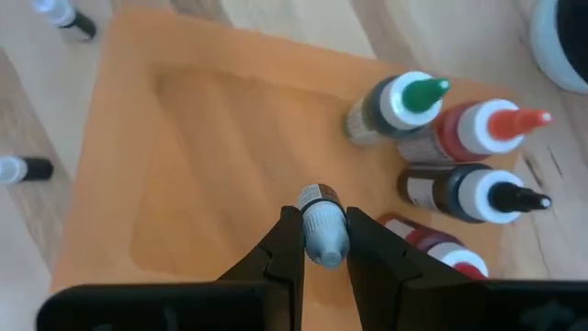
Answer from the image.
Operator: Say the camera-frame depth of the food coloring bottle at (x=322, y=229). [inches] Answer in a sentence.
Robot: Along the camera's viewing axis, the food coloring bottle at (x=322, y=229) is 3.6 in out.
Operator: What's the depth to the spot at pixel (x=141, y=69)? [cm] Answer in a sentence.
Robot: The range from the camera to the spot at pixel (x=141, y=69) is 23.2 cm.
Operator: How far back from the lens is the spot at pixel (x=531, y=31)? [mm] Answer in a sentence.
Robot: The camera sees the spot at pixel (x=531, y=31) at a depth of 247 mm.
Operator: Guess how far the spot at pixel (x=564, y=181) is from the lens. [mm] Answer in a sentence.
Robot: From the viewpoint of this photo, the spot at pixel (x=564, y=181) is 249 mm away.
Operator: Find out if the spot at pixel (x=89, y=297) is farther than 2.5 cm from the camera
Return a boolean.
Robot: True
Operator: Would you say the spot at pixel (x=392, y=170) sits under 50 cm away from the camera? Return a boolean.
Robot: True
